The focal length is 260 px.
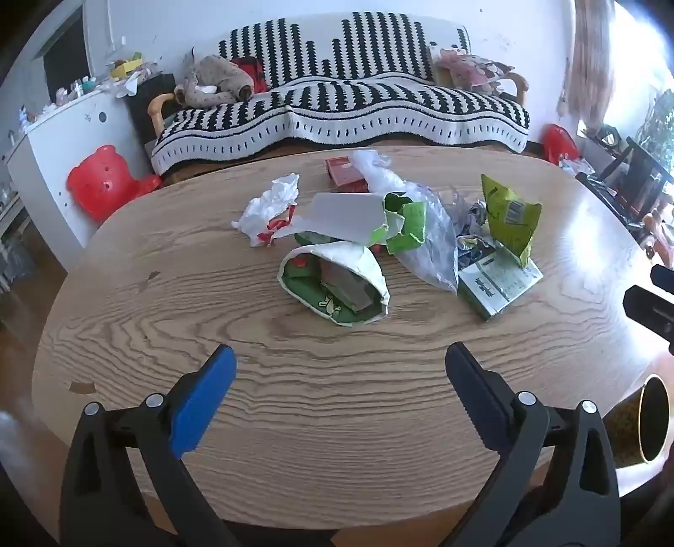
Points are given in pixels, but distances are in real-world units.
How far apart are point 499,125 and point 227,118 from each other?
1089 millimetres

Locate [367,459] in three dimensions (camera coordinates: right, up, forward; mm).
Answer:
(20, -128, 143)

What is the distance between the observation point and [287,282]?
0.217 metres

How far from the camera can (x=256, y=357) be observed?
0.202 m

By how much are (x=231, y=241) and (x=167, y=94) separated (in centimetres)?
109.5

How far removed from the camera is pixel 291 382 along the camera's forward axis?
18.6cm

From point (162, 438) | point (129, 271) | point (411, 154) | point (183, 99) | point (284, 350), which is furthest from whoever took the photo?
point (183, 99)

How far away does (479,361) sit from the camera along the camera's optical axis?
0.183 meters

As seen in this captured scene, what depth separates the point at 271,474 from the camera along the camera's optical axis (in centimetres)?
13.7

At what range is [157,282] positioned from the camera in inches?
10.54

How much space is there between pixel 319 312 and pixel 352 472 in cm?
13.3

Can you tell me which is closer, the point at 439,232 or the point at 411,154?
the point at 439,232

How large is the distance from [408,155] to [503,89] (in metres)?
1.052

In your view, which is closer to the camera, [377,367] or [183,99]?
[377,367]

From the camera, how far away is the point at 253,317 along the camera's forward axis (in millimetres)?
229

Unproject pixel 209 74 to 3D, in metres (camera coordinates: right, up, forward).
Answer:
(-0.622, 0.963, 0.864)

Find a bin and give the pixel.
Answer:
(651, 420)

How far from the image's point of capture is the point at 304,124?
2.630 feet
